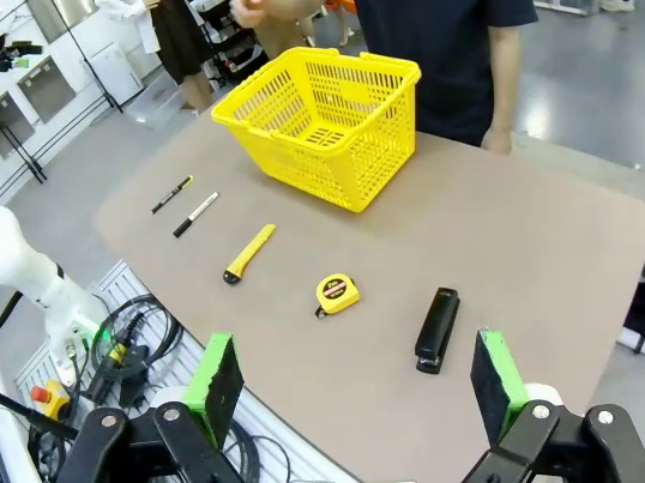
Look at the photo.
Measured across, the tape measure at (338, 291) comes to 6.1 centimetres.
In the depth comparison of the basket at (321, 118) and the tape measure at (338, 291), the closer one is the tape measure.
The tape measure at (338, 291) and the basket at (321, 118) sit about 47.1 centimetres from each other.
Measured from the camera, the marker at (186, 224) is 90.1 centimetres away.
